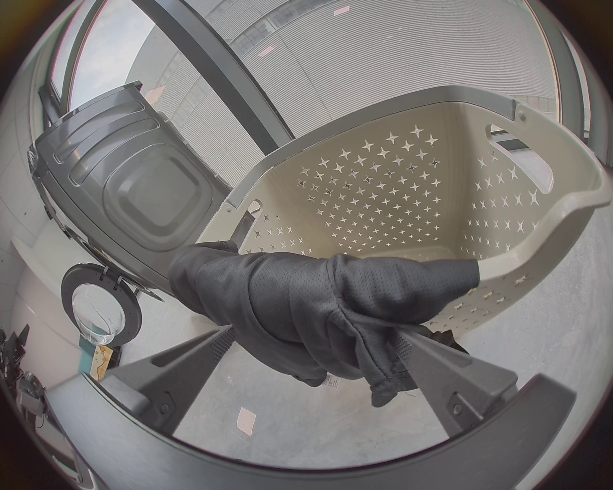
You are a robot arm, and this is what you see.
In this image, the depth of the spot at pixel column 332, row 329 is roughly 8.0 centimeters.
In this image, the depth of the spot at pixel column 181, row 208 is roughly 37.9 centimeters.
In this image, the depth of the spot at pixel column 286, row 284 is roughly 9.6 centimeters.
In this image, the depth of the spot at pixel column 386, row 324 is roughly 7.6 centimeters.
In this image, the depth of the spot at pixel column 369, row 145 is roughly 23.5 centimeters.
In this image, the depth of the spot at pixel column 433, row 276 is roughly 6.6 centimeters.
